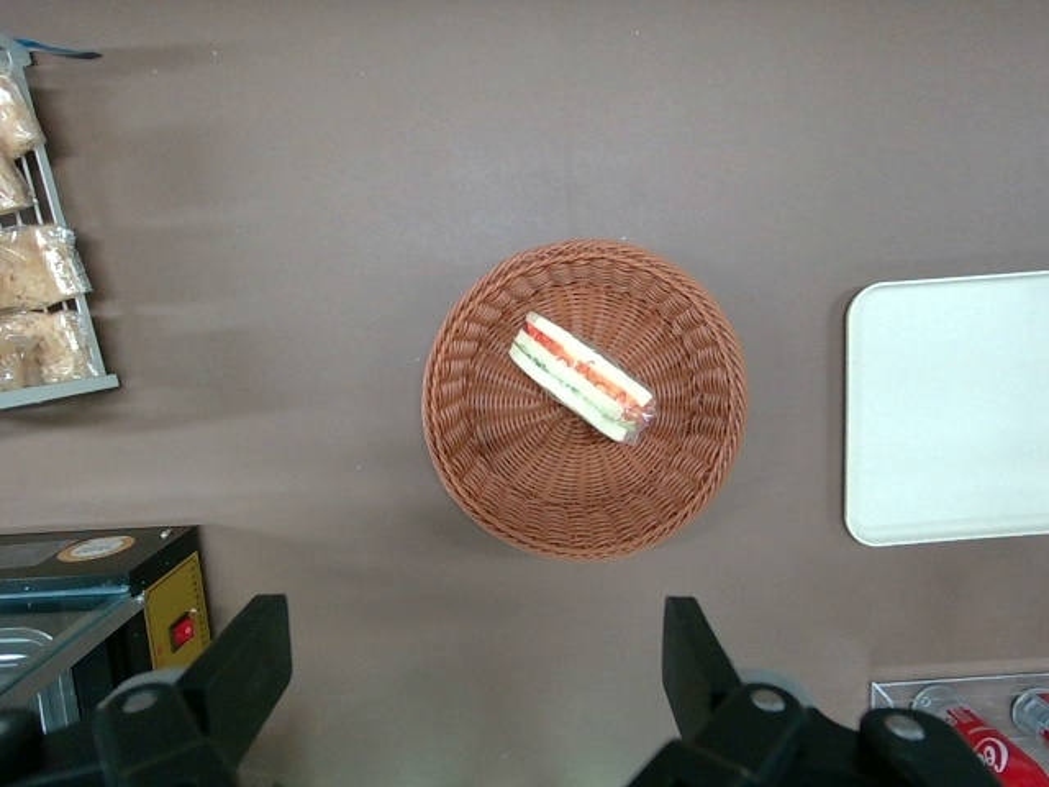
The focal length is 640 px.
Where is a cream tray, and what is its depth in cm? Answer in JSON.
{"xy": [949, 412], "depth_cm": 62.8}
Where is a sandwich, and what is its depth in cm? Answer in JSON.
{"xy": [582, 381], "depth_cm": 52.3}
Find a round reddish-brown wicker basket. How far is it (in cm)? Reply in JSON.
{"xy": [476, 441], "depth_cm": 61.8}
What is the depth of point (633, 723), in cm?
68.1
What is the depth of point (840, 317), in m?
0.615
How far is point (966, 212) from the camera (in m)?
0.599
